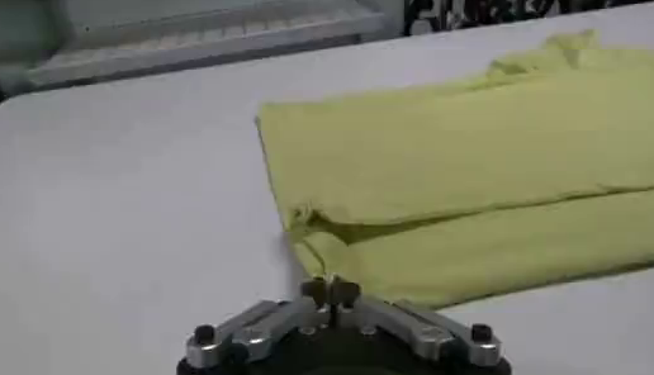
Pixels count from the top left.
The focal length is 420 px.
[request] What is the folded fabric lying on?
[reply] A white table
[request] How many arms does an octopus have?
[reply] An octopus has eight arms.
[request] What's the distance to the T-shirt at 468,164 from the camera position? Reply in plain English.
[reply] From the lens, the T-shirt at 468,164 is about 0.323 m away.
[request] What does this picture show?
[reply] A robot gripper is at the edge of a folded yellow-green garment lying on a white table.
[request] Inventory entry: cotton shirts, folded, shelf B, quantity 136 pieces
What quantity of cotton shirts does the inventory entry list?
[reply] The entry lists 136 pieces.
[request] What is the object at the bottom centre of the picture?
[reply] It is a gripper with metal linkages and dark fingertips.
[request] Depth to the surface at 147,259, please. Reply in plain English.
[reply] The distance from the camera to the surface at 147,259 is 0.266 m.
